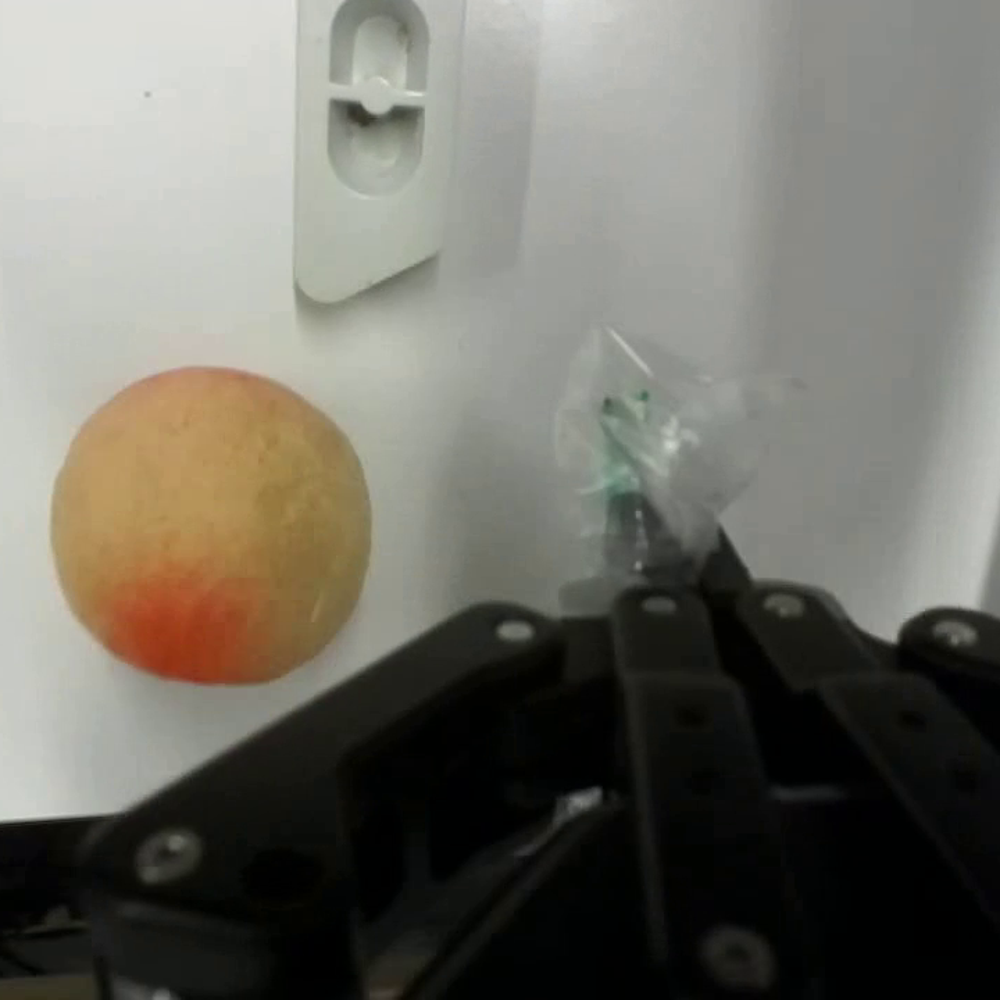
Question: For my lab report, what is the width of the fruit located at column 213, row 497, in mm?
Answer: 69 mm

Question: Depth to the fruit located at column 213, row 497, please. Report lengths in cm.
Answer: 20.7 cm

